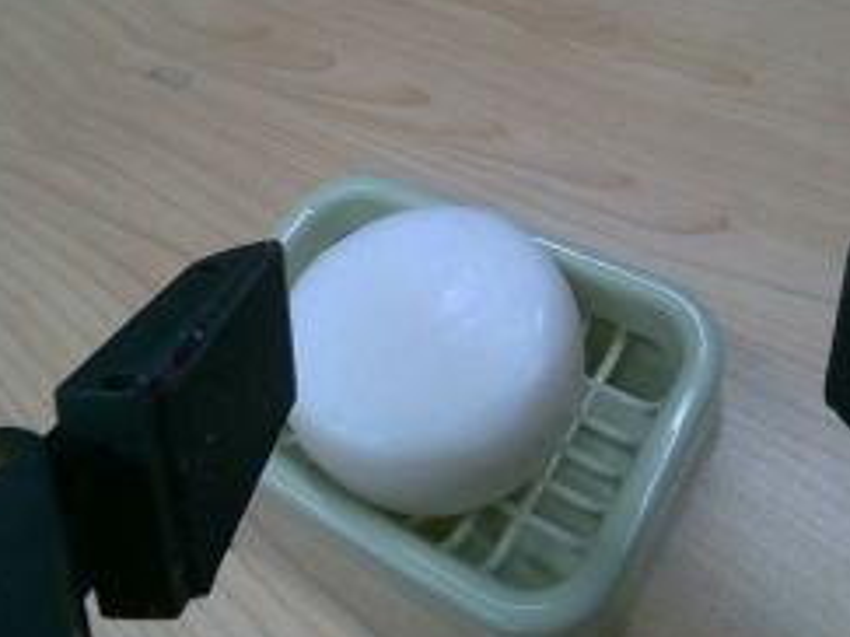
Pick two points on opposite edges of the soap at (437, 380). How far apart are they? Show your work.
Physical size: about 6.7 cm
Endpoints: (437, 204), (437, 516)
Size in the image = 516 - 204 = 312 px
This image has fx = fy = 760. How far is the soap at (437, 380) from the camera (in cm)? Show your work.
Distance from the camera = focal length * physical size / size in the image = 760 * 6.7 / 312 = 16.3 cm
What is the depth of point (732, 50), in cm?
26.3
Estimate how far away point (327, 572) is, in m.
0.182
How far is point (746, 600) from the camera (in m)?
0.163
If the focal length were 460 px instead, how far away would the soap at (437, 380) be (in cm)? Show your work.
Distance from the camera = focal length * physical size / size in the image = 460 * 6.7 / 312 = 9.9 cm
